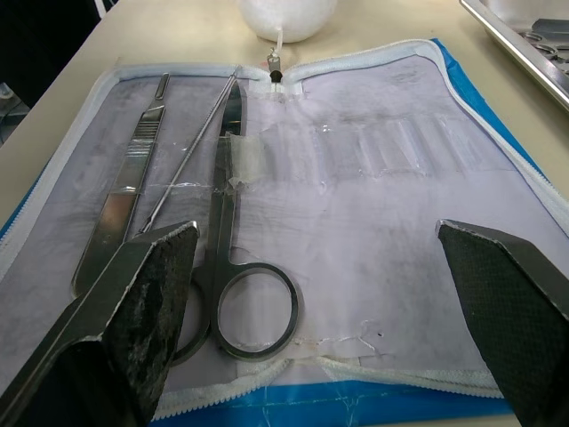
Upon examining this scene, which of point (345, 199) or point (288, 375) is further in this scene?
point (345, 199)

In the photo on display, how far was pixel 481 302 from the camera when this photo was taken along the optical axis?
8.0 centimetres

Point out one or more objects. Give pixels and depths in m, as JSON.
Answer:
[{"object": "thin probe", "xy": [188, 157], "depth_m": 0.134}]

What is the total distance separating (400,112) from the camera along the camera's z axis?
150mm

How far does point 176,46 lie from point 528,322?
0.226 m

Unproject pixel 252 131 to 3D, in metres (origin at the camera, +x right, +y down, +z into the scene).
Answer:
(-0.013, -0.032, 0.145)

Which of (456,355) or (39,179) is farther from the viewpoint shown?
(39,179)

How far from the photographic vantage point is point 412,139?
13.5 centimetres

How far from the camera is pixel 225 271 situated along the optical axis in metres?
0.101

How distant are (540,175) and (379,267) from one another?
0.069 m

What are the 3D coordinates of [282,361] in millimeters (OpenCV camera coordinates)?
(0, 38, 86)

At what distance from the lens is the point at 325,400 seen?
0.263 feet

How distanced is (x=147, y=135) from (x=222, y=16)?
154 mm

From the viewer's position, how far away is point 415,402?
0.079 metres

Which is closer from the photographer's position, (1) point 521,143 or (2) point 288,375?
(2) point 288,375

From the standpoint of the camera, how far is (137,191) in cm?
12.1

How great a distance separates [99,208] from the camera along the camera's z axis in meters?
0.117
